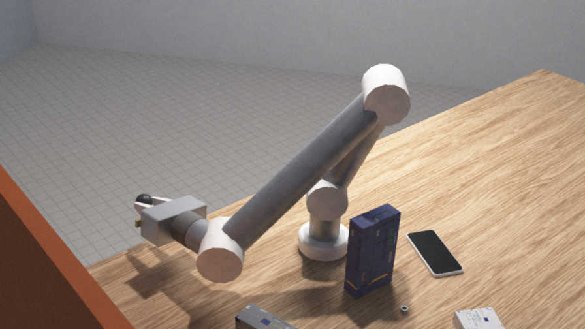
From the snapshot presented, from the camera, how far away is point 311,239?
1.30 m

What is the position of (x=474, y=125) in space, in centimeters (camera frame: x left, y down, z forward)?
(-53.1, -11.5, 182.7)

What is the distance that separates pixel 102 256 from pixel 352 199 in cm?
135.8

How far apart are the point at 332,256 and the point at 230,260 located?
270mm

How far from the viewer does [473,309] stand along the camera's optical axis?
3.769 ft

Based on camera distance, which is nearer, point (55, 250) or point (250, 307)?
point (55, 250)

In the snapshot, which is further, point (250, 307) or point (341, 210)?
point (341, 210)

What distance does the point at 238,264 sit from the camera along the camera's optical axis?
3.625 feet

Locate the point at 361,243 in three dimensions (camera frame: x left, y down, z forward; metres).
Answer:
(-0.124, 0.142, 1.131)

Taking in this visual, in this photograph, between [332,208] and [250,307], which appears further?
[332,208]

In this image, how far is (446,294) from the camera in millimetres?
1223

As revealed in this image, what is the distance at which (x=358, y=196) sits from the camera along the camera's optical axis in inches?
59.21

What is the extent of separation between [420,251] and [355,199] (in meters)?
0.23

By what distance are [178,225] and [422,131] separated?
34.11 inches

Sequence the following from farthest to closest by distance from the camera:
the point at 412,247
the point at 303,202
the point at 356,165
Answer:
the point at 303,202 → the point at 412,247 → the point at 356,165

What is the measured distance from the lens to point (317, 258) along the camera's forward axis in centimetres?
129.3

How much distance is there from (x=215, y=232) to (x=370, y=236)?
0.28 metres

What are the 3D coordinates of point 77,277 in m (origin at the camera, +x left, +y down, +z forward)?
(0.199, 0.105, 0.581)

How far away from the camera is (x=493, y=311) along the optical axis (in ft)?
3.76

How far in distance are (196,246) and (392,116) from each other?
1.395 ft

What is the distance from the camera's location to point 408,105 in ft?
3.64

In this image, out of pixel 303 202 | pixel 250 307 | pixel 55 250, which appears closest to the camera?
pixel 55 250

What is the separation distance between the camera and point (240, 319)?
43.02 inches
